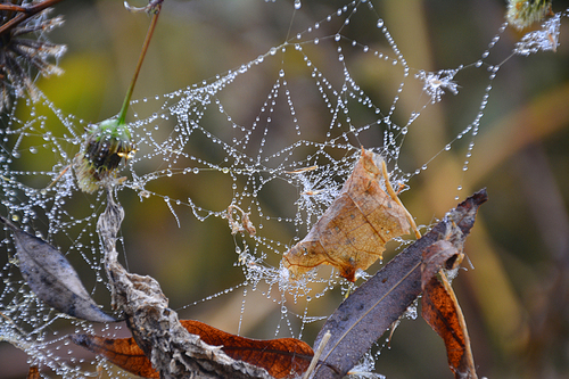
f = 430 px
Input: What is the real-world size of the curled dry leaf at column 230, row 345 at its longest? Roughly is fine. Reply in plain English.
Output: I'd say 4 cm.
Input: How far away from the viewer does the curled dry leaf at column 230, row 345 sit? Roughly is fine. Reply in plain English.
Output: Somewhere near 8 cm.
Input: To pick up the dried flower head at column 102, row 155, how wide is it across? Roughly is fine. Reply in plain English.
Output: 1 cm, roughly.
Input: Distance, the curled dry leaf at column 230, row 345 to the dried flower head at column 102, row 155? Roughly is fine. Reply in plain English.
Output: approx 5 cm
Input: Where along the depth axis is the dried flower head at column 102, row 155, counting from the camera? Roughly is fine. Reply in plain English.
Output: It's about 9 cm away.
